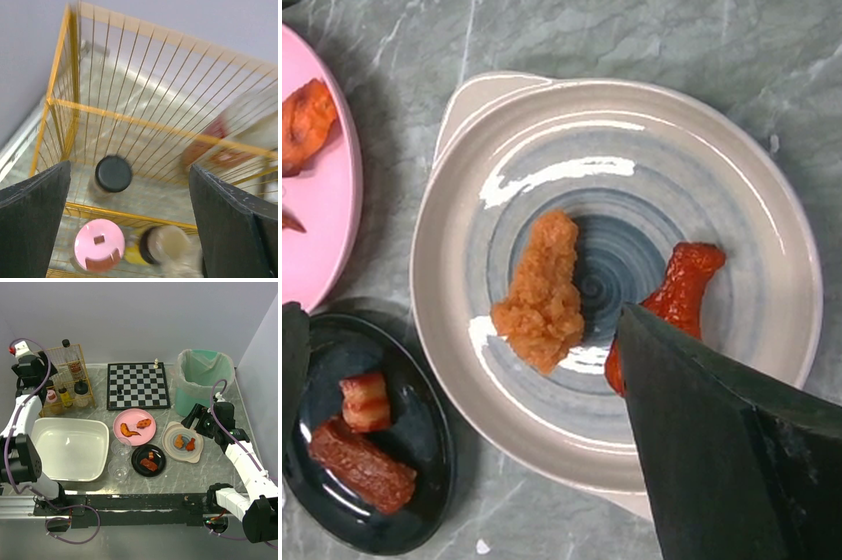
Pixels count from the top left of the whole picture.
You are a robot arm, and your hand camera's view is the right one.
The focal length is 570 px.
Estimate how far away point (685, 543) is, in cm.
9.8
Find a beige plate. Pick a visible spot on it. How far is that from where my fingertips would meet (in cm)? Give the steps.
Where the fingertips would meet: at (461, 314), depth ≈ 14.9 cm
Beige plate: at (701, 175), depth ≈ 23.6 cm
Ahead = object depth - fingertip depth = 23.6 - 14.9 = 8.7 cm
Right of the fingertips ≈ 9.7 cm
Down from the fingertips ≈ -4.7 cm
Distance = √(ahead² + right² + down²) = √(8.7² + 9.7² + (-4.7)²) = 13.9 cm
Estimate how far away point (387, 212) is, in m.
0.332
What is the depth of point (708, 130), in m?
0.225
